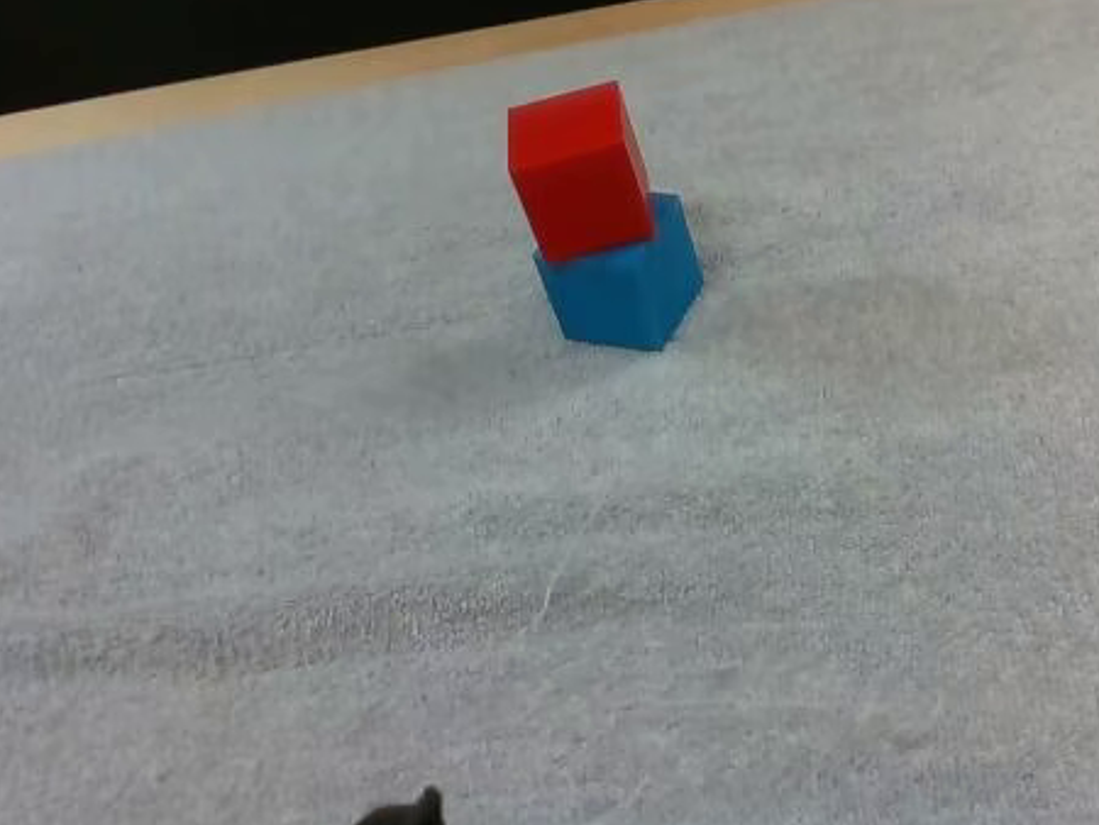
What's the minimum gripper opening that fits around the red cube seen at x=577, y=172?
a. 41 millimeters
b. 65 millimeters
a
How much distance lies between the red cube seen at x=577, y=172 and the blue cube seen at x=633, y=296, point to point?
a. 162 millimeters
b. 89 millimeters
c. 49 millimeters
c
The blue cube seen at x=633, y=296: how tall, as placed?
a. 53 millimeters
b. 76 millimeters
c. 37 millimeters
c
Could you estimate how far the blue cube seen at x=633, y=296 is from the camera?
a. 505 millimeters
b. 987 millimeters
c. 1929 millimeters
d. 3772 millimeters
a
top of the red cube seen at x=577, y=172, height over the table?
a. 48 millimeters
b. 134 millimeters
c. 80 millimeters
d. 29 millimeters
c
